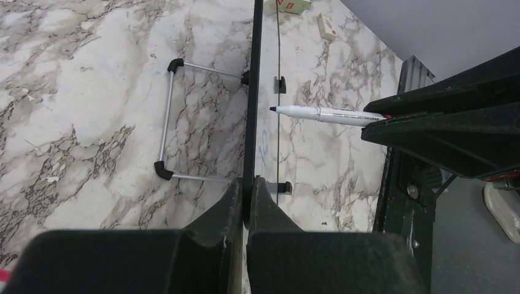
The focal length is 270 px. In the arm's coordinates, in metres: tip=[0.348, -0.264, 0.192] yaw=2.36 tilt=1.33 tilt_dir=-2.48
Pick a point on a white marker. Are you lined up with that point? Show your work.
White marker: pixel (341, 116)
Where the gripper would land if lowered vertically: (183, 227)
Error right in the image ≈ 0.056 m
Error up in the image ≈ 0.047 m
Image right, in the arm's axes = (cos(yaw), sin(yaw)) = (cos(2.36), sin(2.36)) = (-0.710, 0.704)
Image up, in the arm's axes = (-sin(yaw), cos(yaw)) = (-0.704, -0.710)
Move = error right × image right + error up × image up = 0.056 × (-0.710, 0.704) + 0.047 × (-0.704, -0.710) = (-0.073, 0.006) m
Goal = tip + move = (0.348, -0.264) + (-0.073, 0.006) = (0.275, -0.258) m
Length of the move = √((-0.073)² + 0.006²) = 0.073 m
Lined up (within 0.02 m)? 0.073 ≥ 0.02, so no
